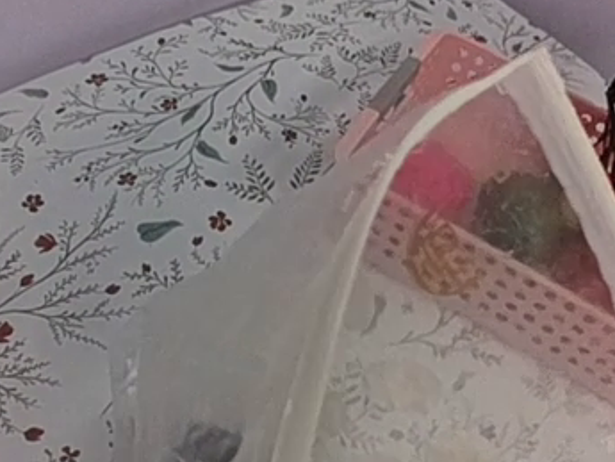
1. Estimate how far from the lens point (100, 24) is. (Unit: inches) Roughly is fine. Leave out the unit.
21
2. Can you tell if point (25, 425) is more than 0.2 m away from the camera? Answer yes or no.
yes
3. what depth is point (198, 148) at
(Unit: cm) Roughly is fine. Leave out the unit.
48
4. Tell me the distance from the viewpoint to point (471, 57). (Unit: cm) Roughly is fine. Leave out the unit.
49
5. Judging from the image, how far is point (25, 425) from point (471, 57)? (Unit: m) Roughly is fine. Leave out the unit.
0.44
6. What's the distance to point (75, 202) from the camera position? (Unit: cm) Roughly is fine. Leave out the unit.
43
